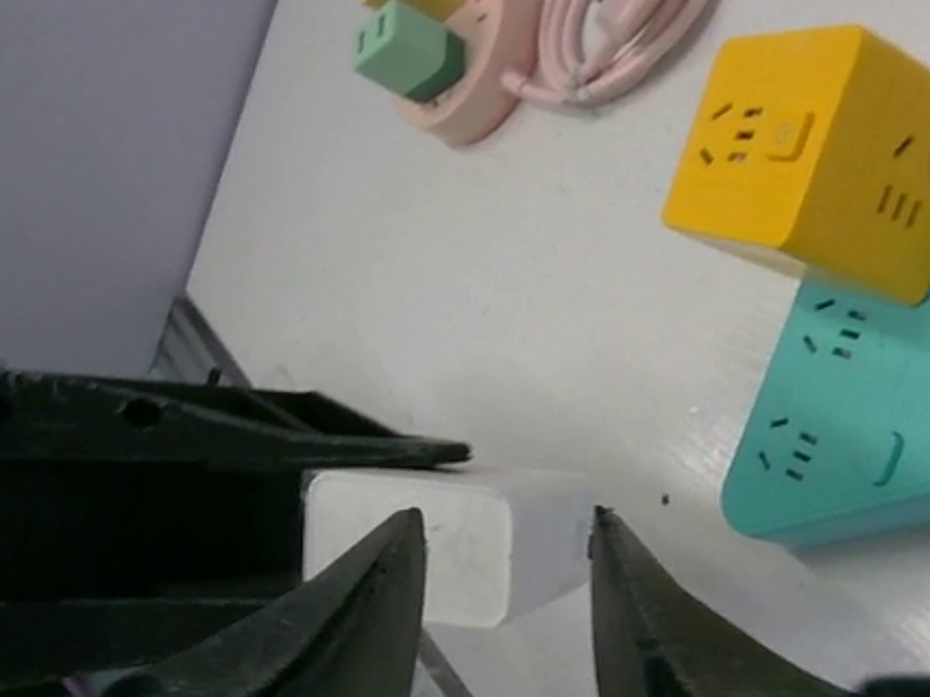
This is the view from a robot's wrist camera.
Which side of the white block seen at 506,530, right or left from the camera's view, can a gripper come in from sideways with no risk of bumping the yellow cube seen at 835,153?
left

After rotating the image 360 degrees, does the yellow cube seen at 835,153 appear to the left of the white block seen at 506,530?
no

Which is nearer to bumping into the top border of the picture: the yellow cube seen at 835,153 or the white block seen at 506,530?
the yellow cube

